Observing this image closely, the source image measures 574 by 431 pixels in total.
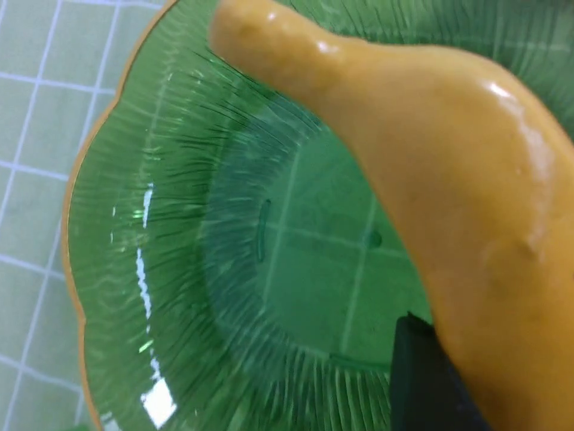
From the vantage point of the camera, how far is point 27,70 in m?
0.299

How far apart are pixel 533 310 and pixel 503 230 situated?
12 millimetres

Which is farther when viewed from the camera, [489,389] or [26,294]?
[26,294]

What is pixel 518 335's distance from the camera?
7.5 centimetres

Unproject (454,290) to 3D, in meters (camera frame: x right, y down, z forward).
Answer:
(0.025, 0.011, 0.081)

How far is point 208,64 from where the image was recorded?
227 mm

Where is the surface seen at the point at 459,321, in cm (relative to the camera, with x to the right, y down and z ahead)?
(2.6, 1.6, 8.1)

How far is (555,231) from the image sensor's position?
73mm

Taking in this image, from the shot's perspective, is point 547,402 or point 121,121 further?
point 121,121

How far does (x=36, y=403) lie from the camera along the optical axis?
26.1cm

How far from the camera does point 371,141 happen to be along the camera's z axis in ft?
0.280

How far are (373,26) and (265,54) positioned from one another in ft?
0.405

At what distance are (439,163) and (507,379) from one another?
33mm

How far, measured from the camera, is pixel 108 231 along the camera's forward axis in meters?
0.230

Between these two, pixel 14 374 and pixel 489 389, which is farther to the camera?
pixel 14 374

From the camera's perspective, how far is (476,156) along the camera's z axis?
7.6 centimetres

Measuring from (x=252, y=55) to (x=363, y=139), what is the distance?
0.024 m

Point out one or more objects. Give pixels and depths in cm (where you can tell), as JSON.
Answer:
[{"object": "plate", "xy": [195, 239]}, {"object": "banana", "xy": [476, 197], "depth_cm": 7.5}]
